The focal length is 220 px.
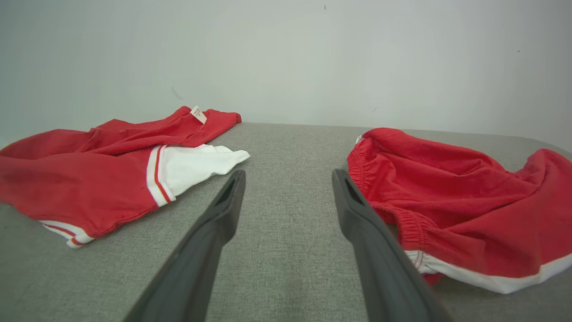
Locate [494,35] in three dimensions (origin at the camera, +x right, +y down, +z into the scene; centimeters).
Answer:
(55.9, -31.9, 54.5)

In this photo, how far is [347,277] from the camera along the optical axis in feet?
0.59

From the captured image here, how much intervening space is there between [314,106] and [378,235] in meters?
0.59

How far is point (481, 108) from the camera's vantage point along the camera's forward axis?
634 millimetres

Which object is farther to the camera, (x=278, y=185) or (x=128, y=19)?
(x=128, y=19)

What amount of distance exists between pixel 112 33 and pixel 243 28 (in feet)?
1.14

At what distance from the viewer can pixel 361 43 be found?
55.6 centimetres

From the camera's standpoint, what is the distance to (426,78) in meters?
0.60

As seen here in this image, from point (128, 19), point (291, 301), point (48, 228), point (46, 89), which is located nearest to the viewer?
point (291, 301)

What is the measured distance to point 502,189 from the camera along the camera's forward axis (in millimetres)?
194

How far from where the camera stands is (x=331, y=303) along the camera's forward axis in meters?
0.16

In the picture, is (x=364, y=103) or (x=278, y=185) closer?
(x=278, y=185)

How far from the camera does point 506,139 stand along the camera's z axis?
453 mm

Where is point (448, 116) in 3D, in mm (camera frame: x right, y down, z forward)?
(501, -118, 648)

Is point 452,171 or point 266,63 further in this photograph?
point 266,63

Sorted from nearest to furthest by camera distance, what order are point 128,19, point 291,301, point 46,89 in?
point 291,301
point 128,19
point 46,89

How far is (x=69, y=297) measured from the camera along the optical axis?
159 mm

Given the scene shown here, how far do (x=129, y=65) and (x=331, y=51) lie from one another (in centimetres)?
54.7

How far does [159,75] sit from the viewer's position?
1.953ft

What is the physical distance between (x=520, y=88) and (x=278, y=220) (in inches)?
33.41

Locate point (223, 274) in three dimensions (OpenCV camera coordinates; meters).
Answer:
(-0.050, 0.099, 0.179)

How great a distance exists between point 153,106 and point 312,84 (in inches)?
18.19

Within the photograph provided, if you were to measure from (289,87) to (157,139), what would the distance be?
1.293ft
